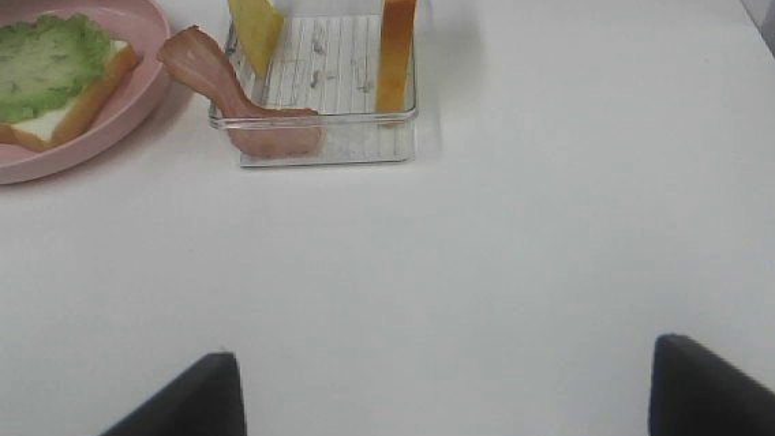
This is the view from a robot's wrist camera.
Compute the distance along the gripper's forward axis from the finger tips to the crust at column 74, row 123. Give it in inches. Approximately 14.4 inches.
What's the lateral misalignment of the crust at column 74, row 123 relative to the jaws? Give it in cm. 24.0 centimetres left to line up with the crust at column 74, row 123.
